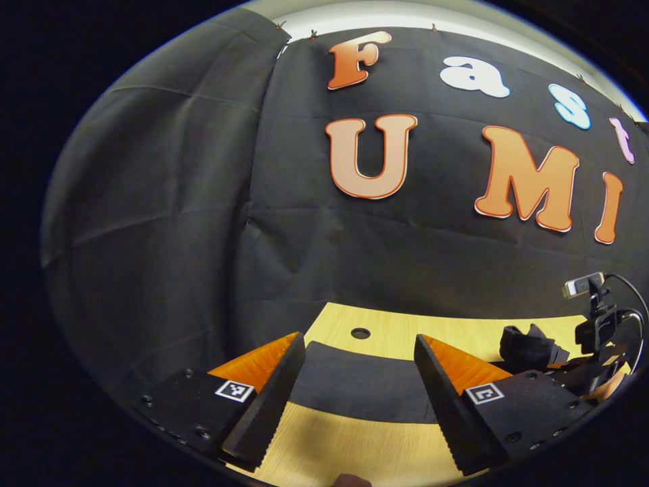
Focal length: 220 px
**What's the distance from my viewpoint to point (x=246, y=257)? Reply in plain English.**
That's 29.5 in.

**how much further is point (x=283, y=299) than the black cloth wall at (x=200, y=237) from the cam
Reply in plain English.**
Just about 7.2 in.

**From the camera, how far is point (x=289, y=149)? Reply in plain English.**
27.3 in.

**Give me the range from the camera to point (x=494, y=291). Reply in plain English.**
Somewhere near 20.8 in.

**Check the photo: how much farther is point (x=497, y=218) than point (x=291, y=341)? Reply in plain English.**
It's 13.3 in farther away.

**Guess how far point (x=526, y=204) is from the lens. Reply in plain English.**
Around 16.5 in.

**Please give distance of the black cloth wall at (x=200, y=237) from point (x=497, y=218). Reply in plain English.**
34.9 in or so.

